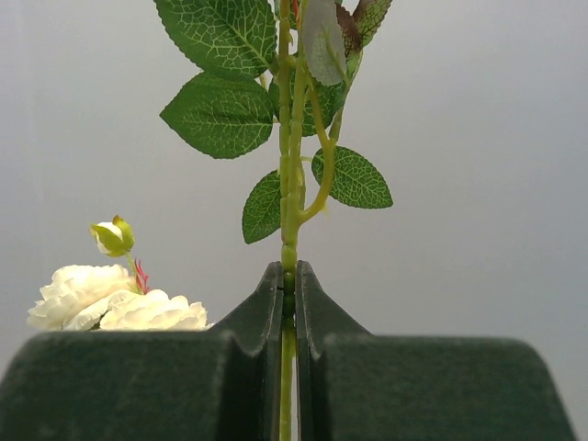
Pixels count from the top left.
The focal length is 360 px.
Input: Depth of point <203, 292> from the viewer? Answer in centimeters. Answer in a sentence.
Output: That's 53.5 cm.
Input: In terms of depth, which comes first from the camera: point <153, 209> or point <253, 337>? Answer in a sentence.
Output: That would be point <253, 337>.
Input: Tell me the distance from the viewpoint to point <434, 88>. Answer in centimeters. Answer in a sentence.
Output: That's 46.8 cm.
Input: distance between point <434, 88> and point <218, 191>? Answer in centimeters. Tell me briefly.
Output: Close to 32.3 cm.
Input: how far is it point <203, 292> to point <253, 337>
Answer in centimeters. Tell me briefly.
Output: Around 48.4 cm, point to point.
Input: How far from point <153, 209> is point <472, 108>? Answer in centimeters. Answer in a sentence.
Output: That's roughly 46.2 cm.
